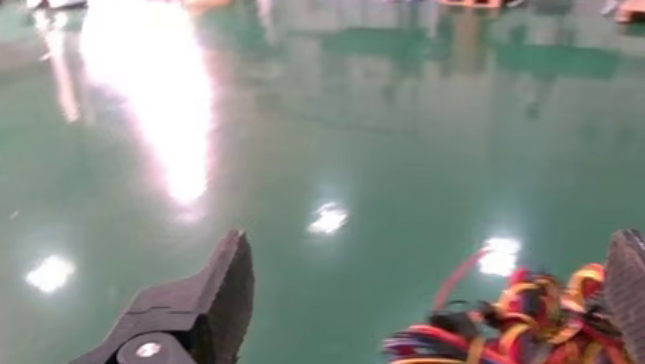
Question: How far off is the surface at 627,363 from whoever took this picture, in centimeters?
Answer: 35.0

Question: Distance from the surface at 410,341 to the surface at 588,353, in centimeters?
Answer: 11.3

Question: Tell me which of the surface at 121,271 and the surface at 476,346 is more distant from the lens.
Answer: surface at 121,271

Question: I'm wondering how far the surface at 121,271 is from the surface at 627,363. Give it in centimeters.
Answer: 202.1

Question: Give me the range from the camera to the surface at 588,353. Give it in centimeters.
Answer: 36.4

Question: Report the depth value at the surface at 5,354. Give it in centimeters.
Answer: 183.0

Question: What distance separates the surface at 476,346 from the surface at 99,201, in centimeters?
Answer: 247.5

